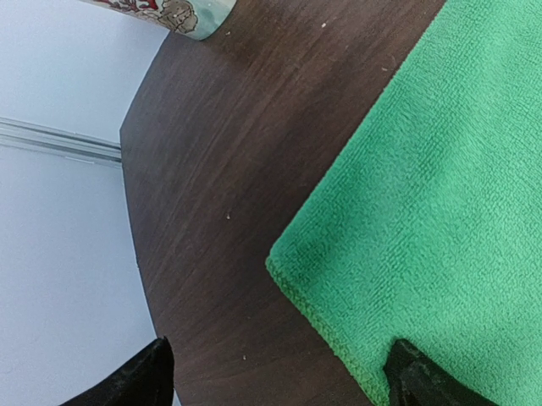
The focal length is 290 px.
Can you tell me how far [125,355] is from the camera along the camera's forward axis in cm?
24.7

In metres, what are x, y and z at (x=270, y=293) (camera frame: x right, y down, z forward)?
(-0.004, 0.043, 0.143)

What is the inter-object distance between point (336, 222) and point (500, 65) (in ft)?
0.293

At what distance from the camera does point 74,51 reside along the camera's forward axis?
290 mm

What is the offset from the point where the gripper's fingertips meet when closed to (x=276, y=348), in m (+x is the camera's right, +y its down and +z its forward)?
(-0.002, 0.018, 0.042)

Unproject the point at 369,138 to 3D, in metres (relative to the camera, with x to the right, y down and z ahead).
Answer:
(0.036, -0.029, 0.105)

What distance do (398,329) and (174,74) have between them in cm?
31.8

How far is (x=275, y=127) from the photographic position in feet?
0.511

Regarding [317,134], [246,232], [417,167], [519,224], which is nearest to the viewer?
[519,224]

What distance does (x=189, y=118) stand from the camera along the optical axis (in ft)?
0.758

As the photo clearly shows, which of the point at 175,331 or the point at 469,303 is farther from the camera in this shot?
the point at 175,331

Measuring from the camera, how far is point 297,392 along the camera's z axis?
0.123 metres

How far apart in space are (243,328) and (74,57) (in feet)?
1.391

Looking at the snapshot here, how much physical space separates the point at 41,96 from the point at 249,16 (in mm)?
359

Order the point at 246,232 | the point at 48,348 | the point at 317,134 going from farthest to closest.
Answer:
the point at 48,348
the point at 246,232
the point at 317,134

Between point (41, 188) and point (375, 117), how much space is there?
1.396ft

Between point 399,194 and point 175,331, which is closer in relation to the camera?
point 399,194

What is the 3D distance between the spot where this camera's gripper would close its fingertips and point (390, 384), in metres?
0.043

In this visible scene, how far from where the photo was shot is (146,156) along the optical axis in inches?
11.52

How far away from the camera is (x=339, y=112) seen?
0.418 feet

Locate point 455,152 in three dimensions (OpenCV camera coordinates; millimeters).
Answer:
(60, -20, 82)

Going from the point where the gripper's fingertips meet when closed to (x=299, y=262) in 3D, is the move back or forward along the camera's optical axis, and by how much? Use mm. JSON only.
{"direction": "forward", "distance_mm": 26}

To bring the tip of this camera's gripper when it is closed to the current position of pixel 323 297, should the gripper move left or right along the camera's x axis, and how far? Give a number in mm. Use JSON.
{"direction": "right", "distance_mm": 17}

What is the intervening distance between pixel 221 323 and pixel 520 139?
0.588 ft

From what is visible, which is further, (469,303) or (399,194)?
(399,194)

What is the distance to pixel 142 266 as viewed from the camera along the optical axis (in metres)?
0.264

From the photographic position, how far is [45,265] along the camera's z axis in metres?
0.249
